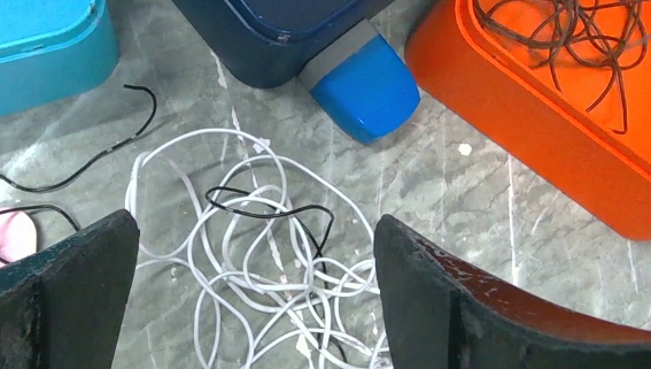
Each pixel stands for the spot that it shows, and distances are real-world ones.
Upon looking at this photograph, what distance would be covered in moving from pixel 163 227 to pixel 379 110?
0.382ft

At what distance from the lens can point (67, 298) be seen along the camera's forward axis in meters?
0.09

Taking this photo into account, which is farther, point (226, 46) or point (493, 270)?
point (493, 270)

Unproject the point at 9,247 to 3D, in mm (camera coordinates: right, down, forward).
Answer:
(-135, 27, 200)

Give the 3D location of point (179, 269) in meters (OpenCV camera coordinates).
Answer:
(-0.067, 0.039, 0.224)

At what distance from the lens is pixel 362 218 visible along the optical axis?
0.24 m

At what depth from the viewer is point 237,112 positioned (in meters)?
0.24

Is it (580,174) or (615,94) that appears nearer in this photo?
(580,174)

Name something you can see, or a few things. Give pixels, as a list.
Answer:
- thin black cable [52, 189]

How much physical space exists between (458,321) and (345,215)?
6.62 inches

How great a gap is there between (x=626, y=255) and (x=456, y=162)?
11.4cm

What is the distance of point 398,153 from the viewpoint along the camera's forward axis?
0.27 m

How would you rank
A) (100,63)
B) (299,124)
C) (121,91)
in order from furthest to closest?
1. (299,124)
2. (121,91)
3. (100,63)

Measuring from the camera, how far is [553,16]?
0.993 feet

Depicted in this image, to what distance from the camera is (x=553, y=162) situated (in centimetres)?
27.1

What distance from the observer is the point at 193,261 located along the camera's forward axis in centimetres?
22.6

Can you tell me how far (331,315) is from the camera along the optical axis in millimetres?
242

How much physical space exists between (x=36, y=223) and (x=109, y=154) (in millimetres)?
44
